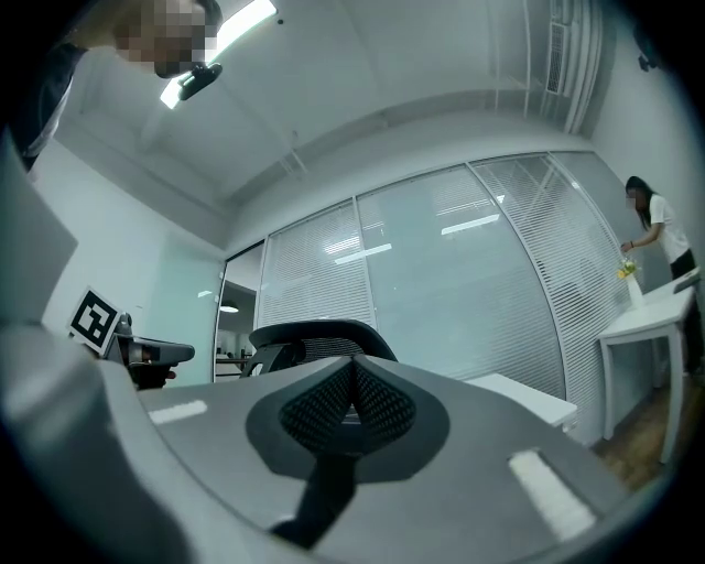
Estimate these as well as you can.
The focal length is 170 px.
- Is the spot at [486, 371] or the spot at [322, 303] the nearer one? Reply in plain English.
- Of the spot at [322, 303] and the spot at [486, 371], the one nearer the lens is the spot at [486, 371].
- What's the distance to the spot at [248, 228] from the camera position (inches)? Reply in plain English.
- The range from the camera to the spot at [248, 228] is 82.8 inches.
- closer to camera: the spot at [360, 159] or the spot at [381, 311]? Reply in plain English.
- Of the spot at [360, 159] and the spot at [381, 311], the camera is closer to the spot at [381, 311].
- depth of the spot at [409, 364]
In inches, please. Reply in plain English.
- The camera is separated from the spot at [409, 364] by 34.4 inches.
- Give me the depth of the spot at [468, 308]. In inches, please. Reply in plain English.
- Measured from the camera, the spot at [468, 308] is 33.1 inches away.
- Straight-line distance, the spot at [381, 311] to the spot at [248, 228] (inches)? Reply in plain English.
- The distance of the spot at [381, 311] from the spot at [248, 228] is about 86.0 inches.
